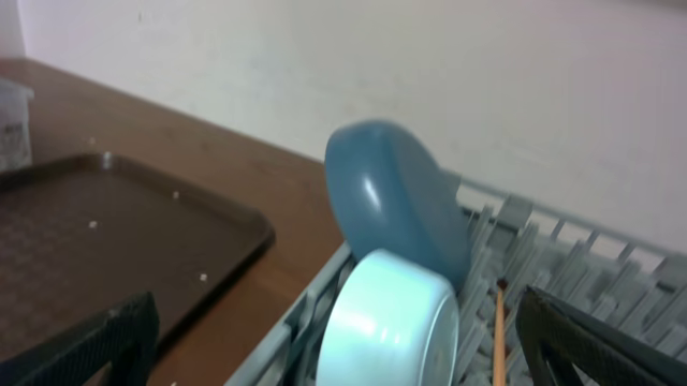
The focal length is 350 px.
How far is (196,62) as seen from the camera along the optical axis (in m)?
0.691

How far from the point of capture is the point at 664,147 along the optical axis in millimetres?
480

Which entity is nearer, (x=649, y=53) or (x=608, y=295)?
(x=608, y=295)

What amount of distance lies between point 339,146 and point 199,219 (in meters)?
0.219

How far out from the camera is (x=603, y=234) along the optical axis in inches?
16.55

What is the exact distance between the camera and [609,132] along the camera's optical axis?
49.6 centimetres

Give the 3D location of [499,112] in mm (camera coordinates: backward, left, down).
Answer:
(-535, -246, -122)

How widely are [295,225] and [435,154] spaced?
0.279m

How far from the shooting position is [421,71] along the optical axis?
55.4 centimetres

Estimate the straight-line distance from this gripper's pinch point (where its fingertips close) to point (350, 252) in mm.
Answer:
174

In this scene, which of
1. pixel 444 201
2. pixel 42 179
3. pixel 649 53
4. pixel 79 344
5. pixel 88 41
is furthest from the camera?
pixel 88 41

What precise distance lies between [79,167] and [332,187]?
383 millimetres

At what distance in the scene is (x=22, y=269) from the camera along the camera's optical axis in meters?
0.300

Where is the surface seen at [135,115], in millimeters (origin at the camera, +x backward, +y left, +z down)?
(-676, 399, -149)

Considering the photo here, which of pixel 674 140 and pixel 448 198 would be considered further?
pixel 674 140

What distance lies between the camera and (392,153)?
29.7 centimetres

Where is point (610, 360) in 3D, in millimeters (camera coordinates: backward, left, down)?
(-65, -51, 32)

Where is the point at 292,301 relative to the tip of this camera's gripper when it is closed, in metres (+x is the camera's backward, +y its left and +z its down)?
(-0.244, 0.046, 0.073)

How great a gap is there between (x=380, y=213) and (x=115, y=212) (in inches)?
12.46

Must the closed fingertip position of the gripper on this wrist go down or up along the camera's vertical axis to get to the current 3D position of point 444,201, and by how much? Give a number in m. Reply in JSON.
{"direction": "up", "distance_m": 0.025}

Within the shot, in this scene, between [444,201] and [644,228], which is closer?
[444,201]

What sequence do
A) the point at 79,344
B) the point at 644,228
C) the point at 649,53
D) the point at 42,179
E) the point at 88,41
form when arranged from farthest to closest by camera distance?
1. the point at 88,41
2. the point at 644,228
3. the point at 649,53
4. the point at 42,179
5. the point at 79,344

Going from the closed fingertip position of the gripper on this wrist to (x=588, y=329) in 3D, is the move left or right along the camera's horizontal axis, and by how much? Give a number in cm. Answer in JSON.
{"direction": "right", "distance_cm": 5.2}

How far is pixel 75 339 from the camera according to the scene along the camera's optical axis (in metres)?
0.064

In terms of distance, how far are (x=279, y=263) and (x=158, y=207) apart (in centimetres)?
16.9

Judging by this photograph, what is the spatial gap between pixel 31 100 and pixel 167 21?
0.934 ft

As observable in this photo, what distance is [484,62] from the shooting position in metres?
0.519
